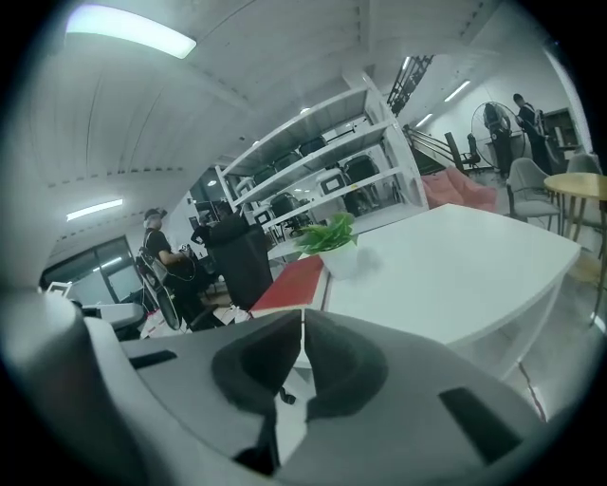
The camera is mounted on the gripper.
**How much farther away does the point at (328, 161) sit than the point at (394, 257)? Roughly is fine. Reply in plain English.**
121 cm behind.

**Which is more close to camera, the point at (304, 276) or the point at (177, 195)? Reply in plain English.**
The point at (304, 276) is the nearer one.

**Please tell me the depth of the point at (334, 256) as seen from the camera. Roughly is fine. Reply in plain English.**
Its depth is about 34 cm.

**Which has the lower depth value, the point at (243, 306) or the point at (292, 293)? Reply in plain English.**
The point at (292, 293) is the nearer one.

